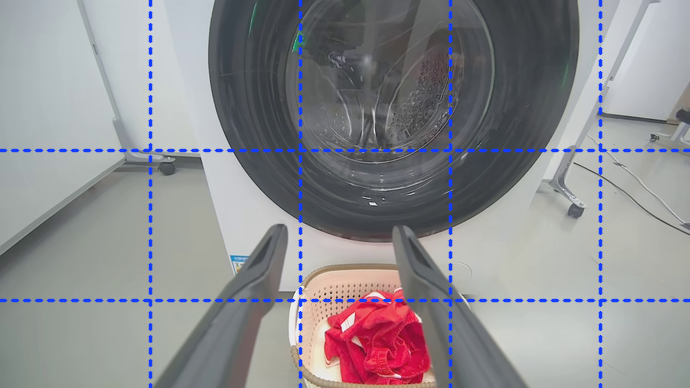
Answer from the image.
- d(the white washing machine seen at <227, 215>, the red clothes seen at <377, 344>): 0.341 metres
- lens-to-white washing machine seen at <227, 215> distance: 0.489 metres
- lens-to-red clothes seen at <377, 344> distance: 0.423 metres
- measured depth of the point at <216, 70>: 0.338 metres
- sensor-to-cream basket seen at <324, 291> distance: 0.523 metres
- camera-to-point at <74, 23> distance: 0.761 metres
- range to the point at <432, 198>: 0.422 metres
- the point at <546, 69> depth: 0.314 metres
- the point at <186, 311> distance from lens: 0.566 metres
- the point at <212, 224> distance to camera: 0.820 metres
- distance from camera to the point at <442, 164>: 0.438 metres
